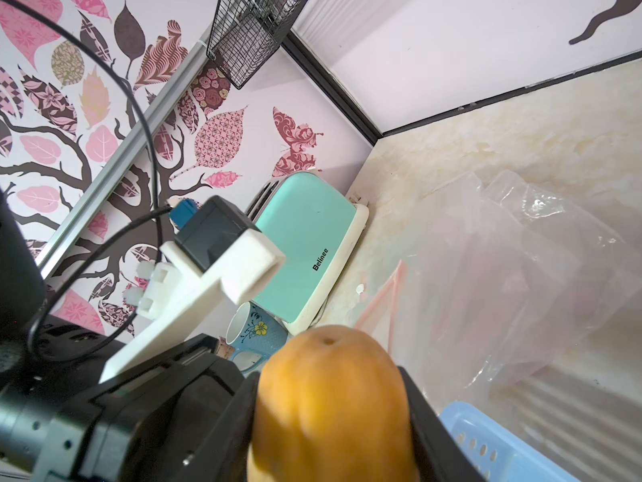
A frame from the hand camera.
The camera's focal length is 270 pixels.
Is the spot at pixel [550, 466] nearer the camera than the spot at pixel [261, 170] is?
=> yep
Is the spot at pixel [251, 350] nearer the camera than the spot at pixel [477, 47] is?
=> nope
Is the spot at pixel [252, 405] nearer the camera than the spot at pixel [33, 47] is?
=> yep
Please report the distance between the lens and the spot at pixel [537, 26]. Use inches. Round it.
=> About 14 inches from the camera.
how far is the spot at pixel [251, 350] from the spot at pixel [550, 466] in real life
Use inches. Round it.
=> Somewhere around 19 inches.
